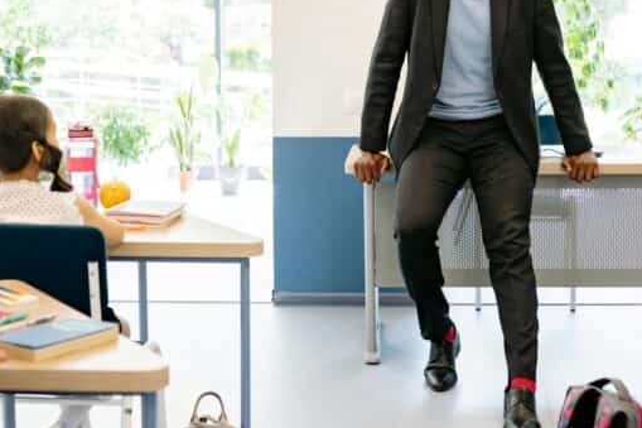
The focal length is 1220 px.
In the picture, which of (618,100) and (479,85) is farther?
(618,100)

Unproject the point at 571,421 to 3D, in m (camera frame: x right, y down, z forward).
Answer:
(0.61, 0.50, 2.95)

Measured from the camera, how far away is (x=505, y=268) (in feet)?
12.6

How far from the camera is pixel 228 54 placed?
8804 millimetres

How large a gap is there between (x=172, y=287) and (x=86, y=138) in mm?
2083

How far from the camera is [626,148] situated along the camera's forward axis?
4.78 m

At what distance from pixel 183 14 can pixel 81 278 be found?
247 inches

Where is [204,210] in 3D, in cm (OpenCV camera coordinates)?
(-77, -3, 813)

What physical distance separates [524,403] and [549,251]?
3.61ft

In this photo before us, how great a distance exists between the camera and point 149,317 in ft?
17.5

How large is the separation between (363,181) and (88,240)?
1.61m

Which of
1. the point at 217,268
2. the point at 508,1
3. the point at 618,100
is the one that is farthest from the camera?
the point at 618,100

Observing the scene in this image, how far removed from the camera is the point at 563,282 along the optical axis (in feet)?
15.5

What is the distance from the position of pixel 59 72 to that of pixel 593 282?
5.34 m

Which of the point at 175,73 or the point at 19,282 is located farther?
the point at 175,73

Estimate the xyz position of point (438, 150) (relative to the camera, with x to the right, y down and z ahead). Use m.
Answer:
(0.39, -0.21, 4.01)

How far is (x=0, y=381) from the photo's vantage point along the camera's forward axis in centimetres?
211

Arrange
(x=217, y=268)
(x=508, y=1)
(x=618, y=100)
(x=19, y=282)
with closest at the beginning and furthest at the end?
(x=19, y=282), (x=508, y=1), (x=217, y=268), (x=618, y=100)

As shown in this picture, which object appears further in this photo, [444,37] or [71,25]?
[71,25]

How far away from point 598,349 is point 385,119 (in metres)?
1.34

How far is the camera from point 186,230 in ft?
10.8

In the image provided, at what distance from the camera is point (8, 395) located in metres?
2.32

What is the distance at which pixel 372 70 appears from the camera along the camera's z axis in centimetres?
413
